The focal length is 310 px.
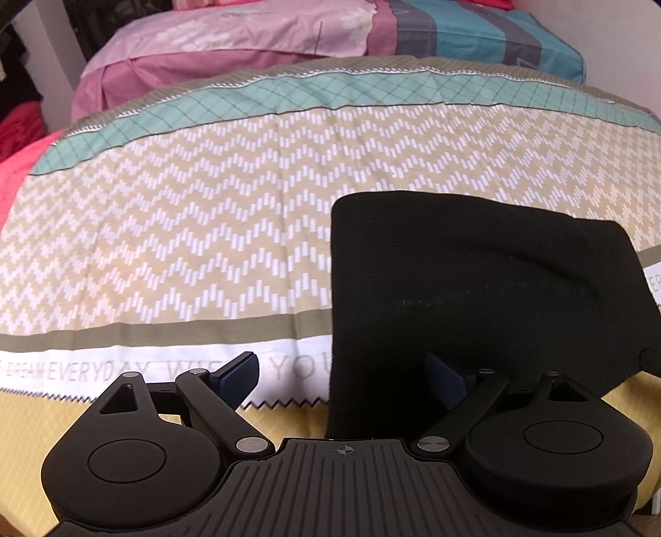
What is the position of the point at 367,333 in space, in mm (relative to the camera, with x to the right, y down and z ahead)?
(14, 30, 171)

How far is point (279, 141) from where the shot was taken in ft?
1.131

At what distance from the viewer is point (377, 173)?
0.317m

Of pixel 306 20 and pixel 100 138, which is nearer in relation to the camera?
pixel 100 138

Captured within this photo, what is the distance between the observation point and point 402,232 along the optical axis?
0.196m

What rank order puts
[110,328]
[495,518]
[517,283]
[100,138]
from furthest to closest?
1. [100,138]
2. [110,328]
3. [517,283]
4. [495,518]

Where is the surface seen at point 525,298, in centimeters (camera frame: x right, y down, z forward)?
(12.3, 1.2, 18.1)

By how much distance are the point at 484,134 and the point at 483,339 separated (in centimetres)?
30.1

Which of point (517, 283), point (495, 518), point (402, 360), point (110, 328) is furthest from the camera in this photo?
point (110, 328)

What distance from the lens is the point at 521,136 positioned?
1.109 ft

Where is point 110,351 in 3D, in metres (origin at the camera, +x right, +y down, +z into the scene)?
(-0.207, 0.063, 0.212)

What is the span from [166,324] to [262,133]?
25.6cm

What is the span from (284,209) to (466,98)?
1.059 ft

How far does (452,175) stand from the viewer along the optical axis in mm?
309

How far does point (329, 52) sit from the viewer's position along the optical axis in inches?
28.44

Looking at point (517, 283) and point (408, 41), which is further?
point (408, 41)

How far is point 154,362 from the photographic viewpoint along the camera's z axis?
0.694 feet

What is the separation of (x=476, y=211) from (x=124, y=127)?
0.499 meters

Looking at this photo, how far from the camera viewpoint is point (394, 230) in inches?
7.73

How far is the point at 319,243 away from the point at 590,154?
0.426m

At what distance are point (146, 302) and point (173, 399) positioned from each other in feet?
0.661

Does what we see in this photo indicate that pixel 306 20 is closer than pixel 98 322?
No

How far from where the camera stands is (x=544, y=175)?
304mm
